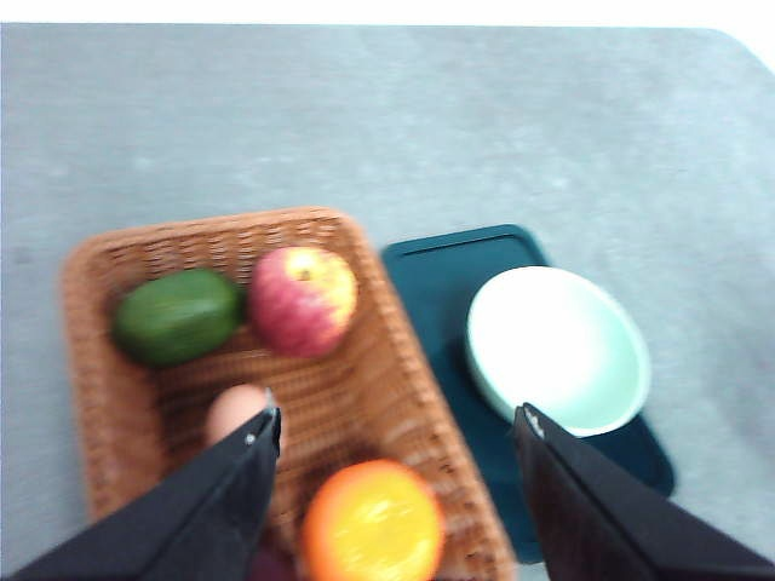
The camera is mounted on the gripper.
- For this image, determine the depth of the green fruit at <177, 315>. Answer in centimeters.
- 34.1cm
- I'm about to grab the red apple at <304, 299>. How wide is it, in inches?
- 2.9in
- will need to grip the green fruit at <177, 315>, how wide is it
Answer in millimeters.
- 55mm
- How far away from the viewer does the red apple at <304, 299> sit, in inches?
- 13.8in
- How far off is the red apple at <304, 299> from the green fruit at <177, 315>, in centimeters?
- 7.8cm
